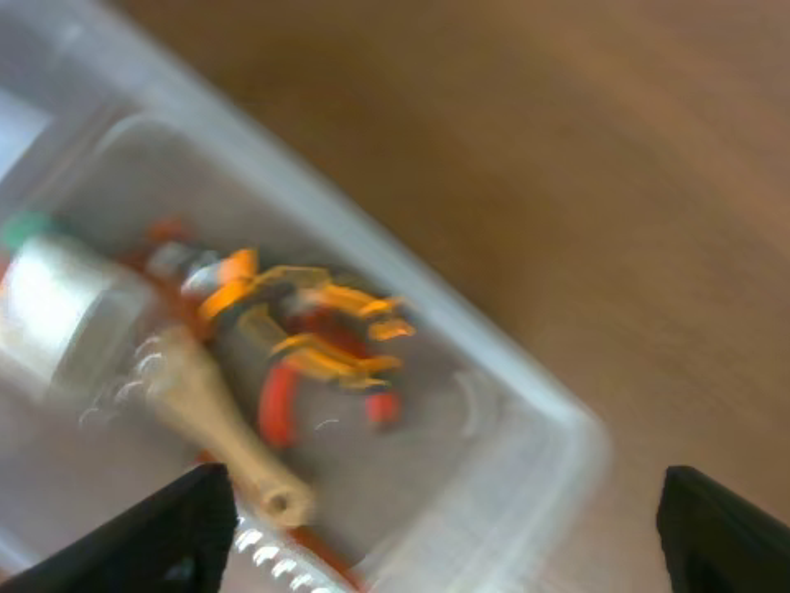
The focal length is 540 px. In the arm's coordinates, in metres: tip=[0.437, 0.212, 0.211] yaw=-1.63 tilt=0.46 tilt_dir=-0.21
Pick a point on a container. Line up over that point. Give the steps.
Container: pixel (76, 130)
Spot straight below the gripper: (412, 365)
Gap right in the image ≈ -0.195 m
Gap up in the image ≈ 0.134 m
Image right, in the arm's axes = (cos(yaw), sin(yaw)) = (cos(-1.63), sin(-1.63)) = (-0.059, -0.998)
Image up, in the arm's axes = (-sin(yaw), cos(yaw)) = (0.998, -0.059)
Move = gap right × image right + gap up × image up = -0.195 × (-0.059, -0.998) + 0.134 × (0.998, -0.059) = (0.145, 0.187) m
New position = tip + move = (0.437, 0.212) + (0.145, 0.187) = (0.582, 0.399) m
Length of the move = √(0.145² + 0.187²) = 0.237 m
Lined up already (within 0.02 m)? 0.237 ≥ 0.02, so no
